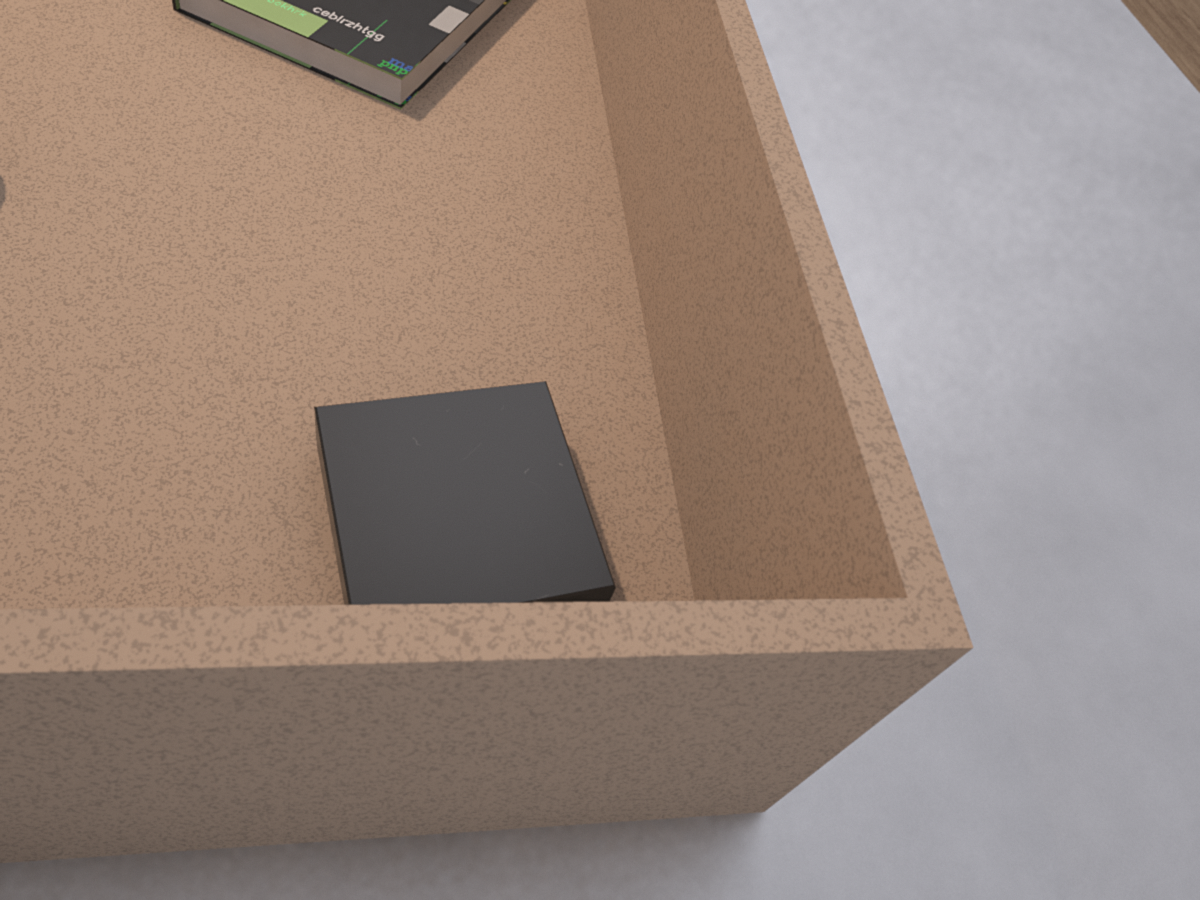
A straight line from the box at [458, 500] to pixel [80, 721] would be 0.137 meters long.
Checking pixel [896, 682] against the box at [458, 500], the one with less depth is pixel [896, 682].
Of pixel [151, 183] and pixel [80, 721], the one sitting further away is pixel [151, 183].
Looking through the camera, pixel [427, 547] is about 0.279 meters away.
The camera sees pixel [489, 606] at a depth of 0.168 meters.
